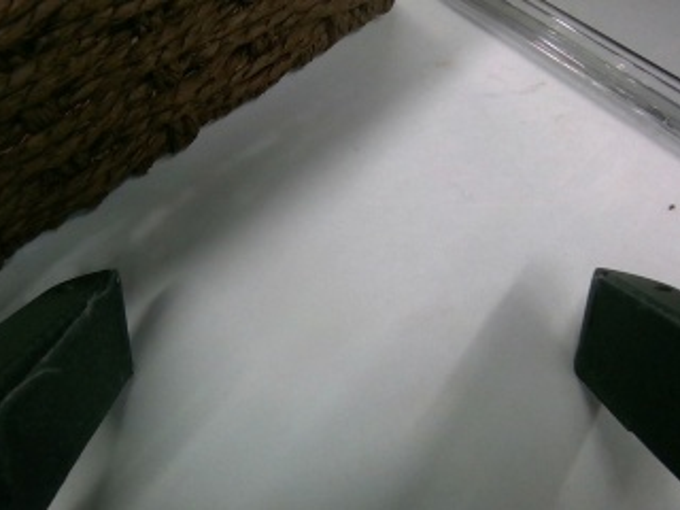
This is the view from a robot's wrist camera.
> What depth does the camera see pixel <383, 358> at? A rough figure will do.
10 centimetres
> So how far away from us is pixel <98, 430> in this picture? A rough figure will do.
9 centimetres
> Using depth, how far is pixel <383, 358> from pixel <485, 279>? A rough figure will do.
3 centimetres
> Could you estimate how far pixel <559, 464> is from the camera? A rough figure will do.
9 centimetres
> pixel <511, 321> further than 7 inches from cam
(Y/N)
N
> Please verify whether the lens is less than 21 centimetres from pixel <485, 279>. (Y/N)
Y
